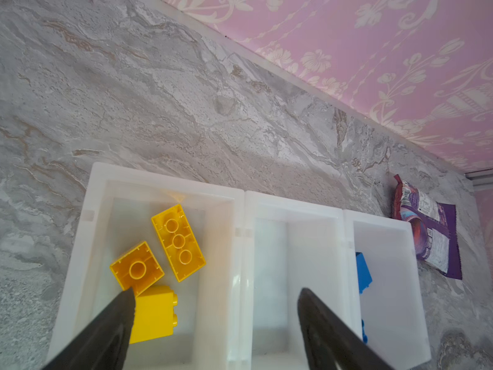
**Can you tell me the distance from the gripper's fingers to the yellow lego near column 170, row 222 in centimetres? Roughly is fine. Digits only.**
13

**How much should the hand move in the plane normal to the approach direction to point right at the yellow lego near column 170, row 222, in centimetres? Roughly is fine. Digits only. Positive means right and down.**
(-4, 4)

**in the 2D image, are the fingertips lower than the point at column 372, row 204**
yes

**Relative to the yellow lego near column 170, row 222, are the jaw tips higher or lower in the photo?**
lower

